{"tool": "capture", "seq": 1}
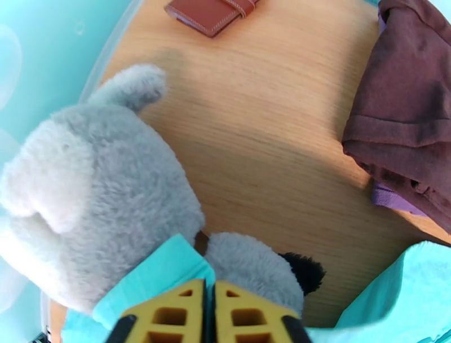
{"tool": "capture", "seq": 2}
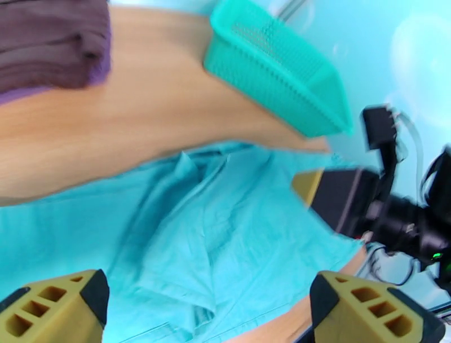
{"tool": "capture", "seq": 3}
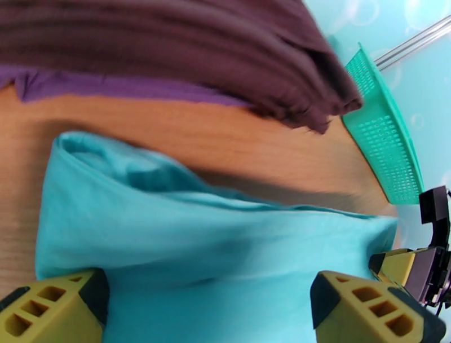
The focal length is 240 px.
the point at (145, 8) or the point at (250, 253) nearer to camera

The point at (145, 8) is in front.

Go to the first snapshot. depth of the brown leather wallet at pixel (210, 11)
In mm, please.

201 mm, roughly.

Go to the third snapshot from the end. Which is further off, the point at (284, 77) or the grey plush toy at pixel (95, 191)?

The point at (284, 77) is the farther one.

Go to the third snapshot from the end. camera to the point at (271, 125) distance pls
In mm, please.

About 204 mm from the camera.

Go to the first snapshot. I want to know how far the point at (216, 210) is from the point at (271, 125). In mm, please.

About 89 mm apart.

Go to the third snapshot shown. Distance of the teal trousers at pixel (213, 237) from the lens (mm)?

Its depth is about 126 mm.

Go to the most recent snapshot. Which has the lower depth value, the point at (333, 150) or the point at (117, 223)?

Pretty sure it's the point at (117, 223).

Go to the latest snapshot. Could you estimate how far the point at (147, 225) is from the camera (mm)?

106 mm or so.

